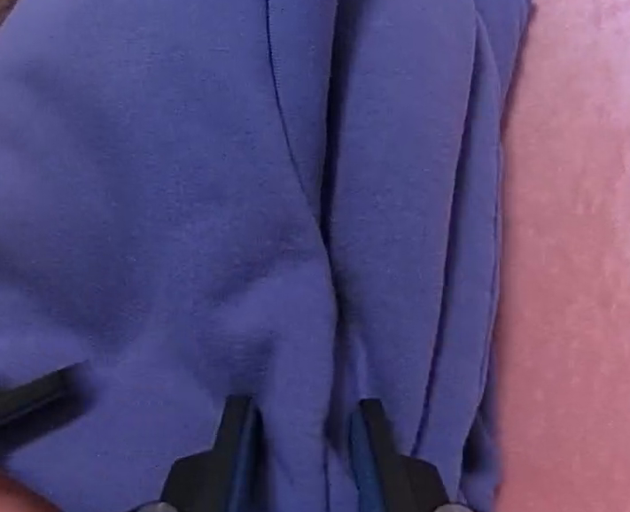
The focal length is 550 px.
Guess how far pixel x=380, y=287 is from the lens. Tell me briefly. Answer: Depth: 129 millimeters.
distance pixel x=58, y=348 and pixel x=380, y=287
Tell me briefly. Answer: About 102 millimeters, straight-line.
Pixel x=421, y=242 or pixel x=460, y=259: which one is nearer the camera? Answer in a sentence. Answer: Pixel x=421, y=242 is nearer.
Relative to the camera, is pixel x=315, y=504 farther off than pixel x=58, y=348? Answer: no
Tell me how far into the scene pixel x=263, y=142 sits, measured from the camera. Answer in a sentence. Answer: The depth is 124 millimeters.
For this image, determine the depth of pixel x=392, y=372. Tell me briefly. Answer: 127 millimeters.
